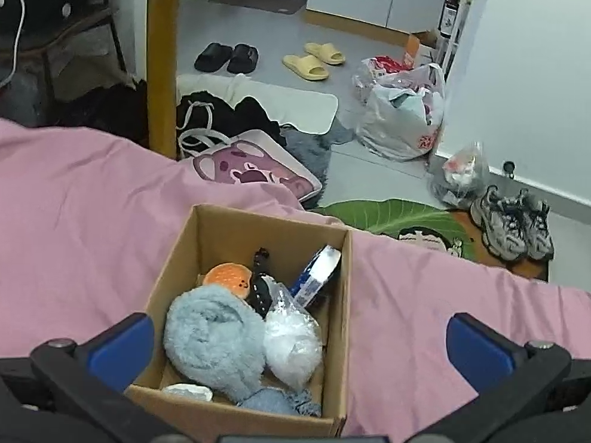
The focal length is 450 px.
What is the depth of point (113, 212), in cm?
49.2
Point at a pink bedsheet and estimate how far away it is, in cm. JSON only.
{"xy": [14, 239], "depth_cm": 43.7}
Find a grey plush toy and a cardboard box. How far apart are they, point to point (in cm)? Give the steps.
Grey plush toy: at (213, 331), depth ≈ 33.4 cm
Cardboard box: at (216, 234), depth ≈ 42.4 cm
Offset in the image plane ≈ 7.2 cm
Depth offset = 42.4 − 33.4 = 9.0 cm
Distance = √(offset in the image plane² + depth offset²) = √(7.2² + 9.0²) = 11.5 cm
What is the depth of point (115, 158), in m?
0.56
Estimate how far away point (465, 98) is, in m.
1.29
